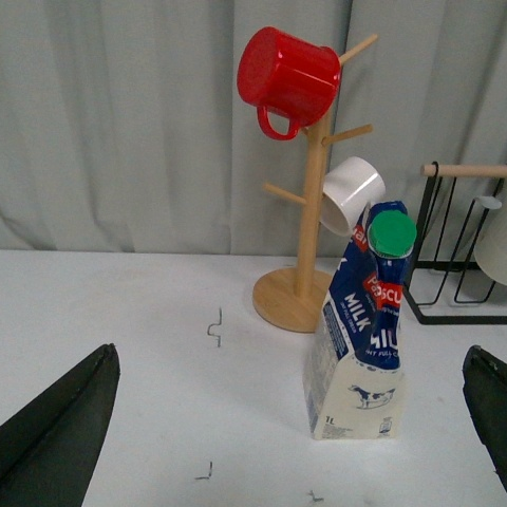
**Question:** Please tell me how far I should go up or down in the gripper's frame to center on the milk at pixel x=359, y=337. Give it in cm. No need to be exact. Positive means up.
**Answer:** -14

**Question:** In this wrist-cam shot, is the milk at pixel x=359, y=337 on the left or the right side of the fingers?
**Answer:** right

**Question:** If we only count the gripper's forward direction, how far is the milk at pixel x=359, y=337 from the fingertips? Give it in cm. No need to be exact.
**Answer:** 17

